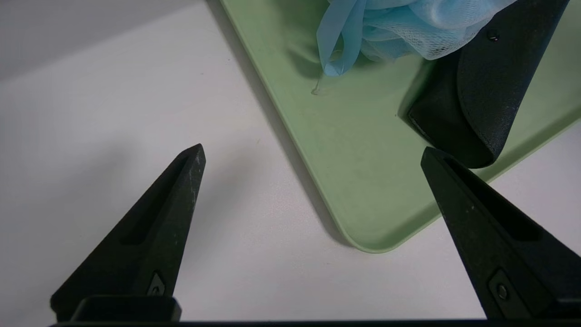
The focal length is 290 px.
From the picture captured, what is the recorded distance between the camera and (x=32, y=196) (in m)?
0.178

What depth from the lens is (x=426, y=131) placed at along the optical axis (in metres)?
0.237

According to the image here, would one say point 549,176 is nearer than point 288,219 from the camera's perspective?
No

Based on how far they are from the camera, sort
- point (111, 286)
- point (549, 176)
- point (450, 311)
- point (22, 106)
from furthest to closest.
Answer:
point (549, 176) > point (450, 311) > point (22, 106) > point (111, 286)

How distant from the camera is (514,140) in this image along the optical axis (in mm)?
267

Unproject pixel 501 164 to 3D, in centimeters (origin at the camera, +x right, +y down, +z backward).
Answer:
(18.9, -0.1, -25.8)

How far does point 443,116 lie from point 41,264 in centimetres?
29.0

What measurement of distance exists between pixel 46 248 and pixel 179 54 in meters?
0.149

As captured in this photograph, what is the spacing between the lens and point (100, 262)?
0.067 metres

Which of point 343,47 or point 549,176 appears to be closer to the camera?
point 343,47

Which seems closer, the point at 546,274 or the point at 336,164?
the point at 546,274

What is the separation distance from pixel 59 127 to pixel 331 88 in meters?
0.186

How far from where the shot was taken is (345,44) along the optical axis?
7.69 inches

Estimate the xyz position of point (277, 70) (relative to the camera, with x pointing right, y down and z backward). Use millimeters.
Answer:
(-9, -70, -216)

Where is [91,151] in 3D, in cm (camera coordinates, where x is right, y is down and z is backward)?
(-12.8, -0.9, -18.7)

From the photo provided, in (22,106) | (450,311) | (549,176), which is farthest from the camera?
(549,176)

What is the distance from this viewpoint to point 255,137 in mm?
212

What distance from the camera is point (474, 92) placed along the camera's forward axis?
0.216m

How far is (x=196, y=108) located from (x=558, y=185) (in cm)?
33.8

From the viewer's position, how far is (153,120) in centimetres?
19.6

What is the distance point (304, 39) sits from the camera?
22.2 centimetres

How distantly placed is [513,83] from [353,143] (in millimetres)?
126

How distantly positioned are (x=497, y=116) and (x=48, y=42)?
310 millimetres
